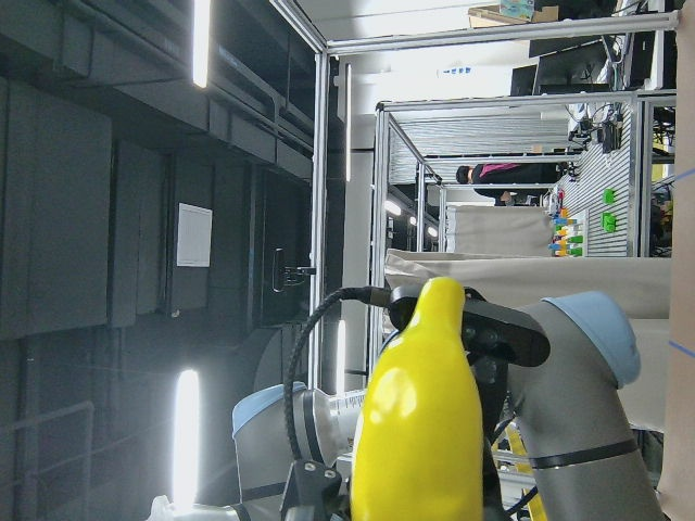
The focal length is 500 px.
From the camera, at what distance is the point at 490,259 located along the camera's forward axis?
185.2 cm

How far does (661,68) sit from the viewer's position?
170.3cm

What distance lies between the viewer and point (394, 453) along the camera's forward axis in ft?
0.43

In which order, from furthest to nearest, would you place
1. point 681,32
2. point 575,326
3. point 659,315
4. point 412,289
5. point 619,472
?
point 659,315 → point 681,32 → point 575,326 → point 619,472 → point 412,289

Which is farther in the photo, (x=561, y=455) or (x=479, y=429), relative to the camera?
(x=561, y=455)

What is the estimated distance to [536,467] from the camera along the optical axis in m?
0.38

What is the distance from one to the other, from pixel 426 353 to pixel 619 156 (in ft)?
6.91

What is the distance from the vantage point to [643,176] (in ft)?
5.75

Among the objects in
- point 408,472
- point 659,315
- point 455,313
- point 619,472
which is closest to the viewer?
point 408,472

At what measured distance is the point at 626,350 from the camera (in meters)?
0.37

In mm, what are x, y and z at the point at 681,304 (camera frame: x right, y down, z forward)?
(772, 106, 1156)

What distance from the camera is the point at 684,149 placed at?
116.6 cm

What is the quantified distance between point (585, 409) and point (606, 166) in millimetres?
2066

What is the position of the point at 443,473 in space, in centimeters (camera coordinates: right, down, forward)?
(2.6, 5.7, 13.4)

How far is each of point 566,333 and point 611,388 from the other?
0.05 m

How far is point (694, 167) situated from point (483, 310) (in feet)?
3.55

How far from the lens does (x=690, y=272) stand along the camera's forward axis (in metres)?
1.11

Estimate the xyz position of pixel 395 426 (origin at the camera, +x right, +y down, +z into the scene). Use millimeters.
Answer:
(13, 44, 132)

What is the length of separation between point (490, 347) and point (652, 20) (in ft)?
4.16

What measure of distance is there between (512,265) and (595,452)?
151.0cm

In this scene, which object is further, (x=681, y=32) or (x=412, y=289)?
(x=681, y=32)

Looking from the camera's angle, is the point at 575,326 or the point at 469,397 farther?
the point at 575,326

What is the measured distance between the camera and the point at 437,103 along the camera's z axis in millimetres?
2121
